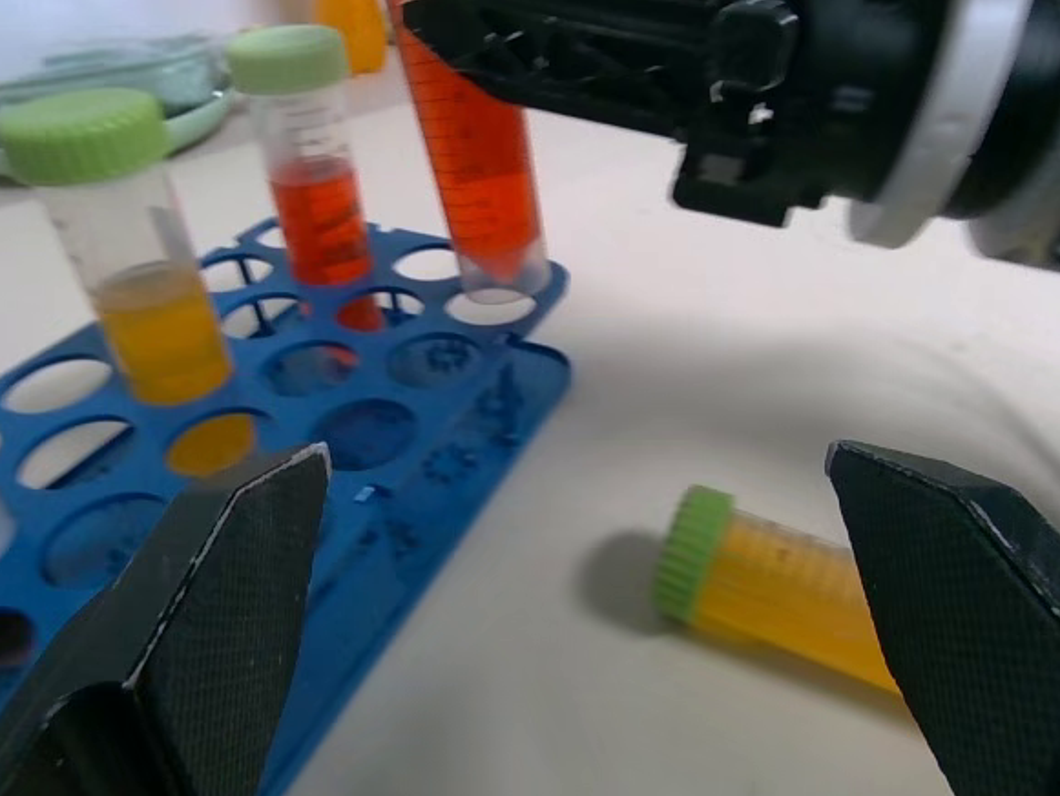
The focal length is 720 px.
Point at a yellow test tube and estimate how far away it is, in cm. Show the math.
Pixel: (741, 576)
Endpoints: (772, 645), (807, 535)
Apparent size = sqrt((807 - 772)**2 + (645 - 535)**2) = 115 px
True size ~ 2.7 cm
Depth = focal length * true size / apparent size = 720 * 2.7 / 115 = 16.9 cm
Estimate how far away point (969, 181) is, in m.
0.152
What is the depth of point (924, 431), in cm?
23.5
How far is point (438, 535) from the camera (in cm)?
20.7
